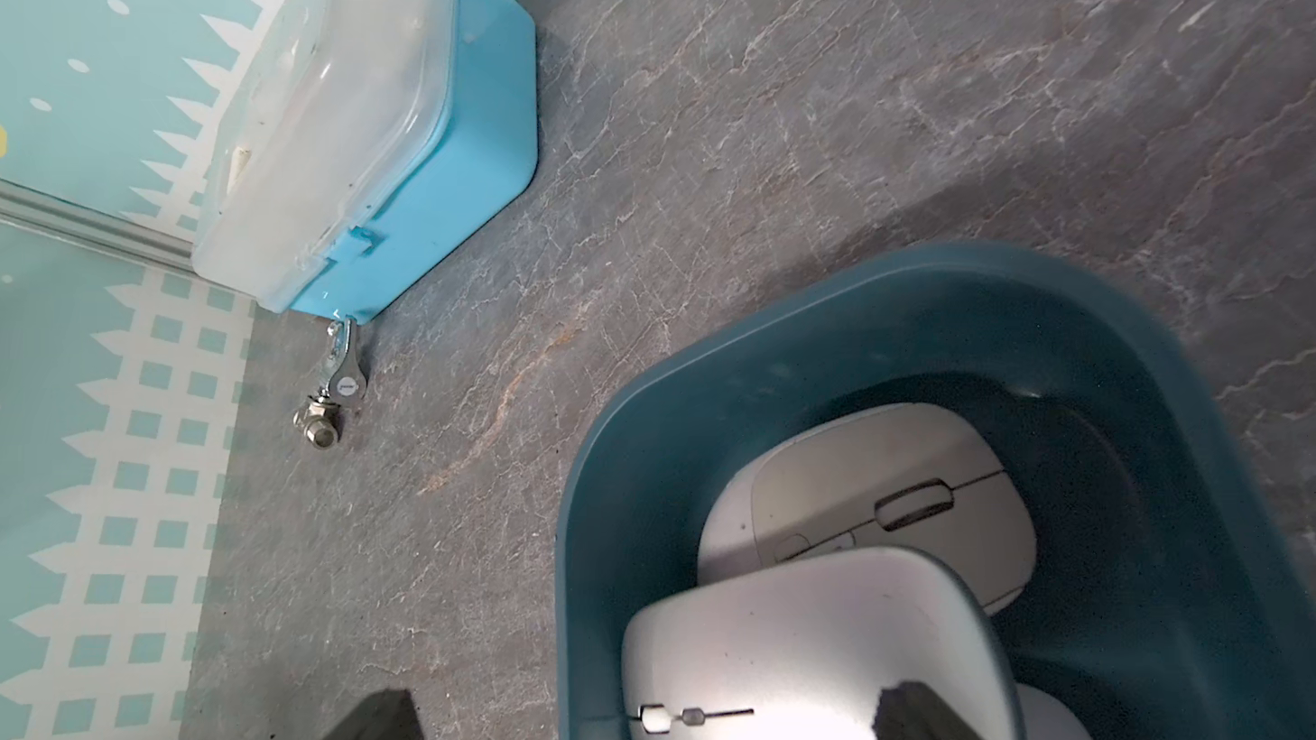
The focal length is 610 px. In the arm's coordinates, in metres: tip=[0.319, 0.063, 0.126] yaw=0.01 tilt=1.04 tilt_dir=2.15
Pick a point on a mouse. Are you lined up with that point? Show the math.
Mouse: pixel (764, 660)
Going straight down, the gripper lands at: (822, 706)
Offset right in the picture ≈ -0.013 m
Offset up in the picture ≈ 0.009 m
Picture right, in the arm's axes = (cos(yaw), sin(yaw)) = (cos(0.01), sin(0.01)) = (1.000, 0.010)
Picture up, in the arm's axes = (-sin(yaw), cos(yaw)) = (-0.010, 1.000)
Move = offset right × picture right + offset up × picture up = -0.013 × (1.000, 0.010) + 0.009 × (-0.010, 1.000) = (-0.013, 0.009) m
New position = tip + move = (0.319, 0.063) + (-0.013, 0.009) = (0.306, 0.072) m
Distance to move = √((-0.013)² + 0.009²) = 0.016 m
Lined up (within 0.02 m)? 0.016 < 0.02, so yes
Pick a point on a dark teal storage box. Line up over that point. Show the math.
Dark teal storage box: pixel (1161, 625)
Going straight down, the gripper lands at: (822, 706)
Offset right in the picture ≈ 0.059 m
Offset up in the picture ≈ 0.016 m
Picture right, in the arm's axes = (cos(yaw), sin(yaw)) = (cos(0.01), sin(0.01)) = (1.000, 0.010)
Picture up, in the arm's axes = (-sin(yaw), cos(yaw)) = (-0.010, 1.000)
Move = offset right × picture right + offset up × picture up = 0.059 × (1.000, 0.010) + 0.016 × (-0.010, 1.000) = (0.059, 0.017) m
New position = tip + move = (0.319, 0.063) + (0.059, 0.017) = (0.378, 0.080) m
Distance to move = √(0.059² + 0.017²) = 0.061 m
Already lined up (within 0.02 m)? 0.061 ≥ 0.02, so no
